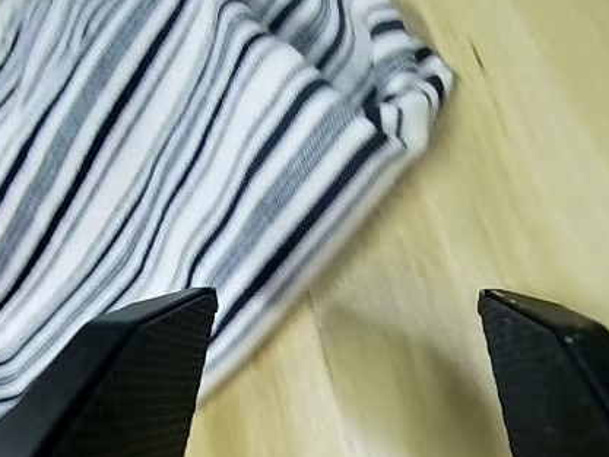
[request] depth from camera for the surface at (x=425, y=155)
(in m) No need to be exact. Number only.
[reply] 0.12
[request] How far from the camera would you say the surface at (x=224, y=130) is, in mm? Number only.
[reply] 145
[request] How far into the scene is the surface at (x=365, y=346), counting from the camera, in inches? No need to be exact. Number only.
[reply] 5
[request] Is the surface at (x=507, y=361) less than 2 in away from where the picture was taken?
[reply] no
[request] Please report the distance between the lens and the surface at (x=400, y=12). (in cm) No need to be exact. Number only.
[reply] 13
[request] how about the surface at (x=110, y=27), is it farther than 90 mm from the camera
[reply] yes
